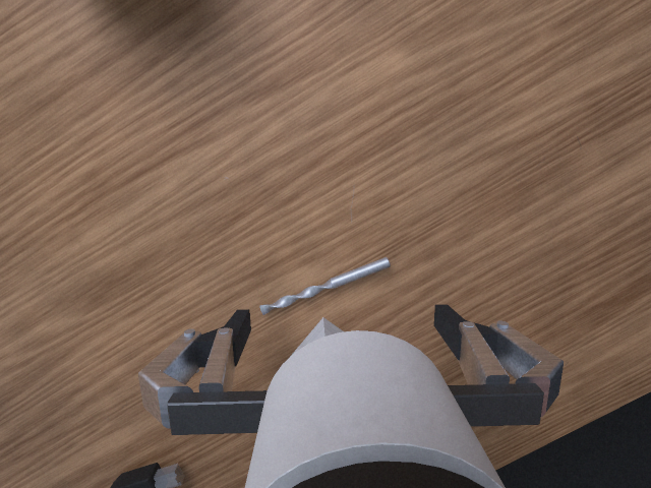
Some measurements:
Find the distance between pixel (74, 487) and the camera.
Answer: 240 mm
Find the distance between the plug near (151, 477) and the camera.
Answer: 227 mm
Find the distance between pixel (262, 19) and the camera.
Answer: 177 mm
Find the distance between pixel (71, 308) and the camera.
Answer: 209 mm
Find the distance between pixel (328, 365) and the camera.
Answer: 91 mm
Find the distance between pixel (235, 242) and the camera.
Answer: 204 mm
